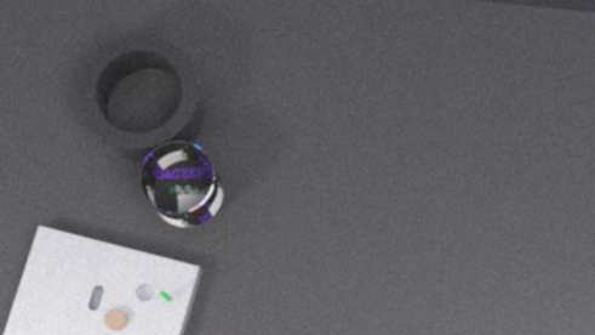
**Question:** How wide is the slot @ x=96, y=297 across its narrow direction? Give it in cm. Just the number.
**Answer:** 1.0

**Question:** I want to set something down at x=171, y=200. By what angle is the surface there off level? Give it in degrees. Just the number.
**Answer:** 0

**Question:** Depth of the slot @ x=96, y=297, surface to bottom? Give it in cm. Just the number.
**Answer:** 1.6

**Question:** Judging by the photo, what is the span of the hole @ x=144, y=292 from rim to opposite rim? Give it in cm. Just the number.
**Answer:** 1.6

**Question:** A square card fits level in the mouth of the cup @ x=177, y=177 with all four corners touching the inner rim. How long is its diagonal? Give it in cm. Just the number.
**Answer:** 6.2

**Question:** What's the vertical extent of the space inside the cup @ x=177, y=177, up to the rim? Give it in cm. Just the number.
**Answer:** 5.4

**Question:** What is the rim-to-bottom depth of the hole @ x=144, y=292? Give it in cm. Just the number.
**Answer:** 1.0

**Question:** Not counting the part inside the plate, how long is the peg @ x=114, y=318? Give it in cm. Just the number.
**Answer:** 0.8

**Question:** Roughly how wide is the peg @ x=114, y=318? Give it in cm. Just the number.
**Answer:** 1.9

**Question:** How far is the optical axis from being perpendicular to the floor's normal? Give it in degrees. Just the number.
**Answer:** 75

